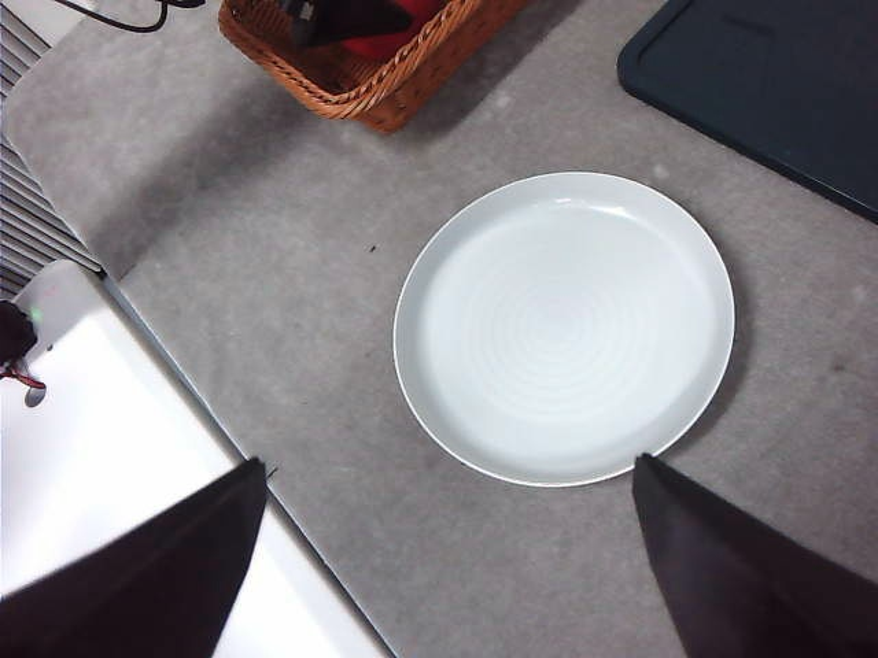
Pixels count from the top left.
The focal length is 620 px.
The side of the gripper that the white ledge at (111, 454) is on is the left.
In the pointing direction, the distance still to close between the jaws and the white ledge at (111, 454) is 10.4 in.
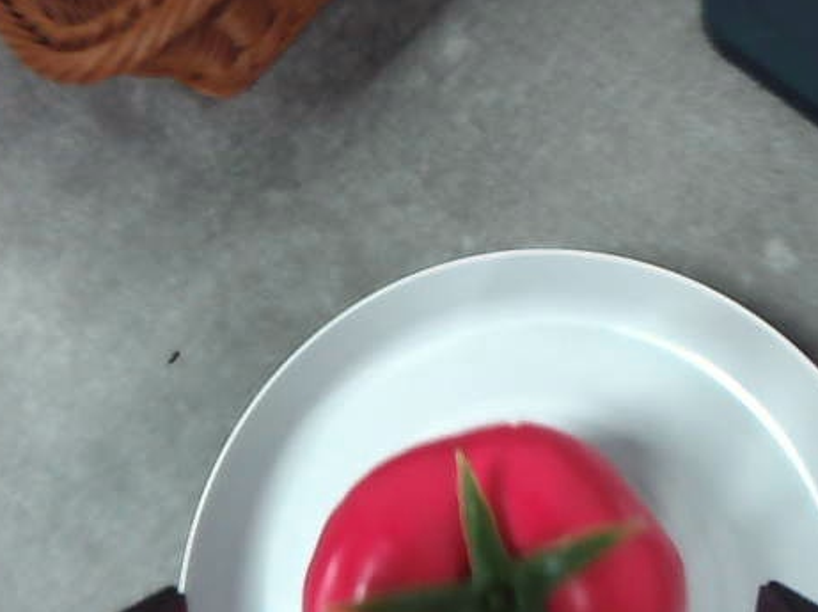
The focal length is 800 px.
The side of the gripper that the plate at (742, 456) is on is the right.
In the pointing direction, the distance still to close between the jaws and the tomato at (494, 607) is 1.0 in.
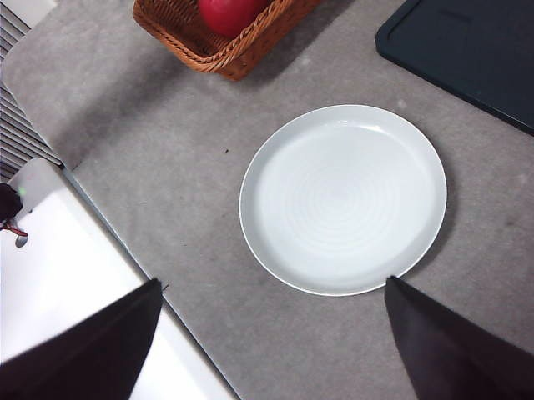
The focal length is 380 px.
The side of the gripper that the white plate at (344, 198) is on is the right.
In the pointing direction, the distance still to close between the jaws and the tomato at (227, 13) is 14.2 in.
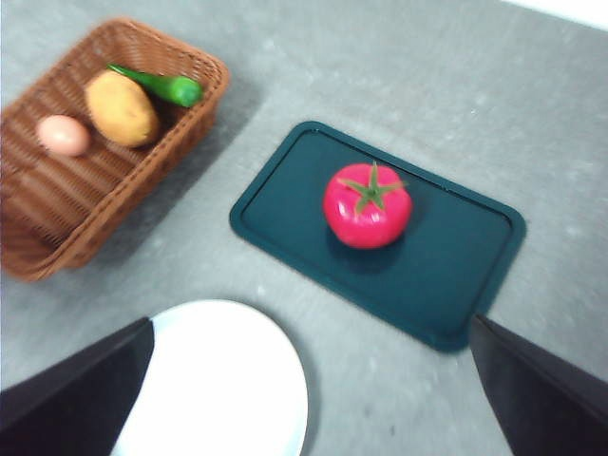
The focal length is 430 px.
The side of the gripper that the dark tray at (465, 257) is on is the right.
In the pointing direction, the distance still to close between the jaws and the dark tray at (465, 257) is 10.5 in.
